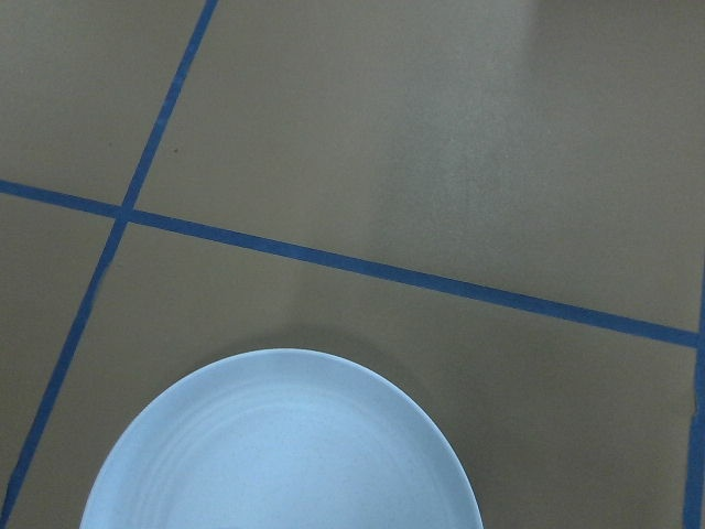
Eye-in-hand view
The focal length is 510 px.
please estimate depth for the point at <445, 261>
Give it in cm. Maybe 34.7 cm.
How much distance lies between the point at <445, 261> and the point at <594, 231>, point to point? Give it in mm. Just about 102 mm.
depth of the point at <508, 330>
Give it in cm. The camera is 33.1 cm from the point at <508, 330>.
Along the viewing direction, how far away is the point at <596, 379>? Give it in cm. 31.8 cm, roughly.
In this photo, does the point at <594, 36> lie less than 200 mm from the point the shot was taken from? nope
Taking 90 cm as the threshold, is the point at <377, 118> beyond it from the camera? nope
